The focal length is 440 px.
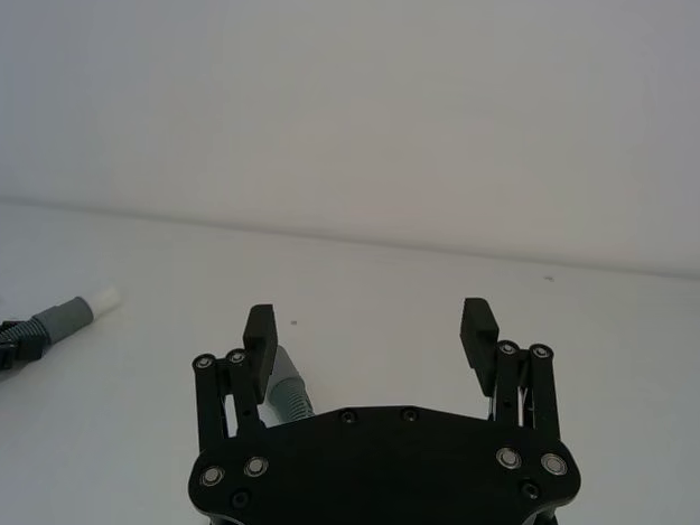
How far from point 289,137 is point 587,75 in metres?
0.265

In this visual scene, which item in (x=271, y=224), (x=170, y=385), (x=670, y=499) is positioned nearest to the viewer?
(x=670, y=499)

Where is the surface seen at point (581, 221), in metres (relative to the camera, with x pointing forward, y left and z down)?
(0.395, -0.210, -0.038)

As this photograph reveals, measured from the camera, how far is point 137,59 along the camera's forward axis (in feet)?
1.431

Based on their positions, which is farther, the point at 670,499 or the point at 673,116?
the point at 673,116

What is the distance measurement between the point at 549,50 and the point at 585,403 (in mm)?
260

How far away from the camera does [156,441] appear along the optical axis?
28.9 centimetres

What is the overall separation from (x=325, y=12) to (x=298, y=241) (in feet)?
0.732

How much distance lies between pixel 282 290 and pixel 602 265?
30.1 centimetres

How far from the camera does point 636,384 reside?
0.298 metres

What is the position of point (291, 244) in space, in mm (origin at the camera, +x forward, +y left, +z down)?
(477, 63, -19)

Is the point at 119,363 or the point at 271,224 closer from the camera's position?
the point at 119,363

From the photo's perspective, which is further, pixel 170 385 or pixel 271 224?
pixel 271 224

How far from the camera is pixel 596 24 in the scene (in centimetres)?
31.6

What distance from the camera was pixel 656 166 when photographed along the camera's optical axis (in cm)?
35.2

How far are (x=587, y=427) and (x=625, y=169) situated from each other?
0.709 ft

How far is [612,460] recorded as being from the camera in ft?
0.832

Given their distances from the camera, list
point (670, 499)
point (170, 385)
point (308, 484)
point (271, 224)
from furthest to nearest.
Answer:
point (271, 224)
point (170, 385)
point (670, 499)
point (308, 484)

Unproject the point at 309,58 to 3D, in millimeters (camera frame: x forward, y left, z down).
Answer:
(390, 36, -182)

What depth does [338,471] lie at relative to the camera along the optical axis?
0.101m

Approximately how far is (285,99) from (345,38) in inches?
3.21

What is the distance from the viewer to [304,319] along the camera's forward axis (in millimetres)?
375

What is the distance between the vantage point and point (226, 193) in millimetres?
500
